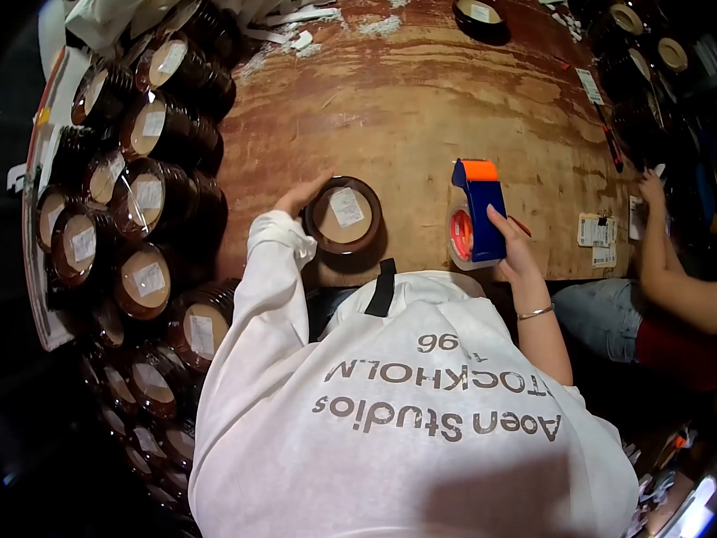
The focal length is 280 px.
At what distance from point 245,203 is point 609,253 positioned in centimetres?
97.5

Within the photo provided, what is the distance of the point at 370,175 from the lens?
56.5cm

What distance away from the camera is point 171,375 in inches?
14.51

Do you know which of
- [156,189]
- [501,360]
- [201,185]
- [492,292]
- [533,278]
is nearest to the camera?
[501,360]

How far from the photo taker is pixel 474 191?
343mm

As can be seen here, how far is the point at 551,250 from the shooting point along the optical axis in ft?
1.819

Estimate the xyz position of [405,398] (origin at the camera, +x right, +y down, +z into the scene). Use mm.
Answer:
(36, 100, 194)

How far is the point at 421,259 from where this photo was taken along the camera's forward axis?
579 millimetres

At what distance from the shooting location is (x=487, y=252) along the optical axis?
1.153 feet

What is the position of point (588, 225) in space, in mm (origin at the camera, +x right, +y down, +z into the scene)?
(602, -117, 529)

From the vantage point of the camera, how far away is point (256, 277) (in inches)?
12.49

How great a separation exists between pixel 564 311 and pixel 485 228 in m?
0.534

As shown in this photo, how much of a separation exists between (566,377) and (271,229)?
0.470 metres

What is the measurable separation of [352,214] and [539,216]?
446 mm

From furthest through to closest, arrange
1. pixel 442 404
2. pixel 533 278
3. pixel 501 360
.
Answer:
pixel 533 278 → pixel 501 360 → pixel 442 404

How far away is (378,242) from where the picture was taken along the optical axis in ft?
1.810

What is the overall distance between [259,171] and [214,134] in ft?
0.475

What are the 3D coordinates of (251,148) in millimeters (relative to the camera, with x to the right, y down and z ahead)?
(-256, -285, 573)

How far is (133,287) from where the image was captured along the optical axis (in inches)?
15.56

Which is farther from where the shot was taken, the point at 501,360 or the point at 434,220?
the point at 434,220

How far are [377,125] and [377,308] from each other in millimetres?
400

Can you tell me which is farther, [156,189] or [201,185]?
[201,185]

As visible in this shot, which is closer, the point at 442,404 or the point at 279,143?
the point at 442,404
